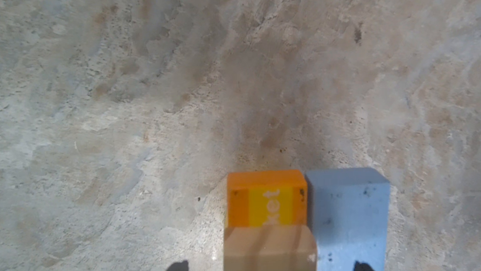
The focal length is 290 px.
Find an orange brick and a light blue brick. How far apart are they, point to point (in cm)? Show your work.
Orange brick: at (265, 196), depth ≈ 10.2 cm
Light blue brick: at (347, 194), depth ≈ 10.5 cm
Difference across the image ≈ 2.9 cm
Depth difference = 10.5 - 10.2 = 0.3 cm
Straight-line distance = sqrt(difference across the image^2 + depth difference^2) = sqrt(2.9^2 + 0.3^2) = 2.9 cm
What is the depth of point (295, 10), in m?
0.150
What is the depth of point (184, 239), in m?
0.165
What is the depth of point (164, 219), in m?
0.162
